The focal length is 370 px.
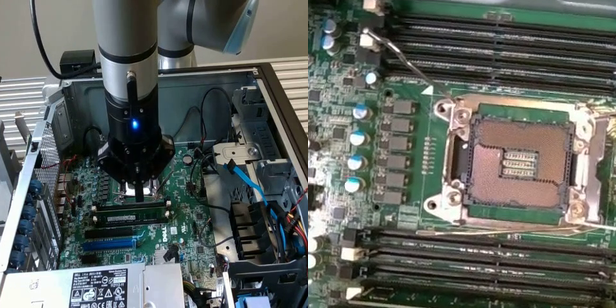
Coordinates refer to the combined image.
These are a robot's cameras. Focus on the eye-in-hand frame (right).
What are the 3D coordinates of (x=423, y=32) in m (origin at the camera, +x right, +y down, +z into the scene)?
(-0.022, -0.070, 0.224)

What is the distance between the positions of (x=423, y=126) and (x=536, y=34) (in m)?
0.085

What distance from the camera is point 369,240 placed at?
213mm

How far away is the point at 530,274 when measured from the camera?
20.7cm

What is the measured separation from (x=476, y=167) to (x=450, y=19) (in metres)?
0.087

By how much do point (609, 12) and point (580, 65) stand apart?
0.111ft

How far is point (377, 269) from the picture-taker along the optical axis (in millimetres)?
211

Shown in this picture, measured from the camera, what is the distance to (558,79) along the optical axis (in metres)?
0.215

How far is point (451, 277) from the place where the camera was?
208mm

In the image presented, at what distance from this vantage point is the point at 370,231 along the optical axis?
21.1 centimetres

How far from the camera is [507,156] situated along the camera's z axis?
8.49 inches

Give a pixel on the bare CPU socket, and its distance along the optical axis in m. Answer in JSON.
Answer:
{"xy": [515, 167], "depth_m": 0.215}

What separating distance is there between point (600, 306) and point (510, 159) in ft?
0.319

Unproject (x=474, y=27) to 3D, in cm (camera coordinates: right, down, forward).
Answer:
(0.8, -7.2, 22.2)

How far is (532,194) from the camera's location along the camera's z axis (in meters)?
0.211
